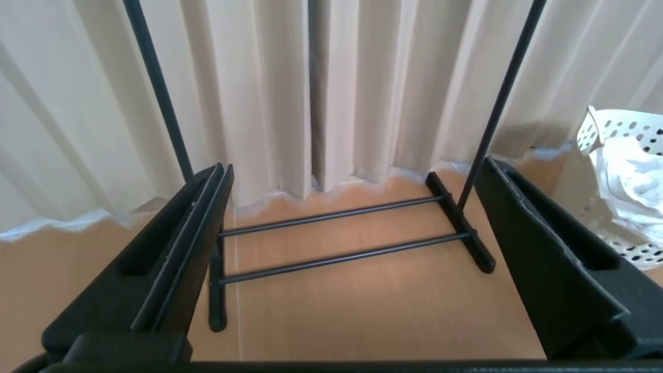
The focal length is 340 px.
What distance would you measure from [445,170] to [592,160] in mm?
522

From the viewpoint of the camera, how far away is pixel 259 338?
822mm

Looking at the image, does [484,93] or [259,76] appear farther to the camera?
[484,93]

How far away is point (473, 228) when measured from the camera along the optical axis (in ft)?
3.539

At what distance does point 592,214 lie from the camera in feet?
2.898

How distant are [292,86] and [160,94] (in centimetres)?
35.0

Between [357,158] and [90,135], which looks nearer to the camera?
[90,135]

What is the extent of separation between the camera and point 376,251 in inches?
39.45

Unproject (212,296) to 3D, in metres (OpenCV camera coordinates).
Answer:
(-0.300, 0.288, 0.874)

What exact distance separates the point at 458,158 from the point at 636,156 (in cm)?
52.2

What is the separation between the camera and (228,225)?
1.081 m

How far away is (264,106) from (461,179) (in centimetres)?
75.6

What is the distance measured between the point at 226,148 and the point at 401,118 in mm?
559

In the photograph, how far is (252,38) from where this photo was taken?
822 mm

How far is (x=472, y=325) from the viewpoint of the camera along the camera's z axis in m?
0.847

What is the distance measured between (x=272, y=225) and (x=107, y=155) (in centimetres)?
50.4

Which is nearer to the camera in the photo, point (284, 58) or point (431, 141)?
point (284, 58)

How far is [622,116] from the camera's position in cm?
100.4

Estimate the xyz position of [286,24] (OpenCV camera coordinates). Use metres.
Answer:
(-0.098, -0.371, 0.777)

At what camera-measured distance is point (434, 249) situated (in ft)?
3.355

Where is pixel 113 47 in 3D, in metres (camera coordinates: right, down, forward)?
(-0.478, -0.307, 0.747)
